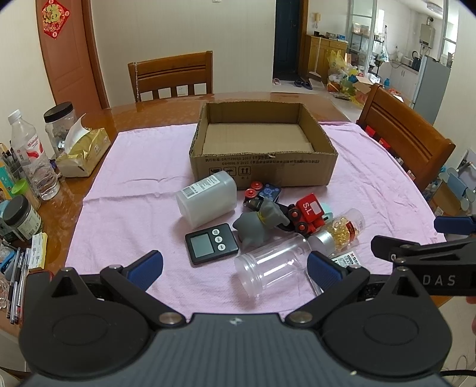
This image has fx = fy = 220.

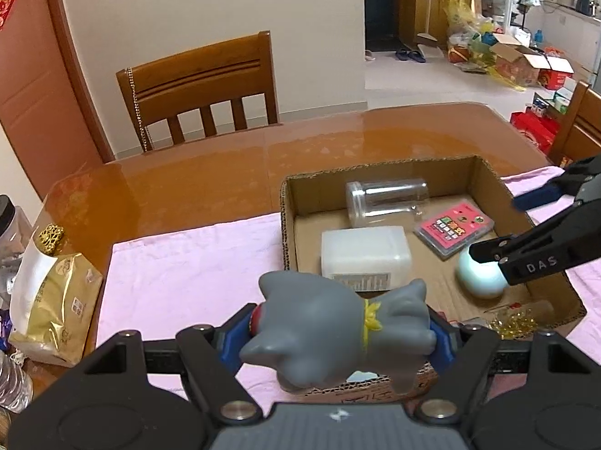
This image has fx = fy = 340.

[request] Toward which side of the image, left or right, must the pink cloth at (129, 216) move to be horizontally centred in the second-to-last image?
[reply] right
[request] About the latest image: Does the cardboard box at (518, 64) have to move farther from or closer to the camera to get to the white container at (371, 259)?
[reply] closer
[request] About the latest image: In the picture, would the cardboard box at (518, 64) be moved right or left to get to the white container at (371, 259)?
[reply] left
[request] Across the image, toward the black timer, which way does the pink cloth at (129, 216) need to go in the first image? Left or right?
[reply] right
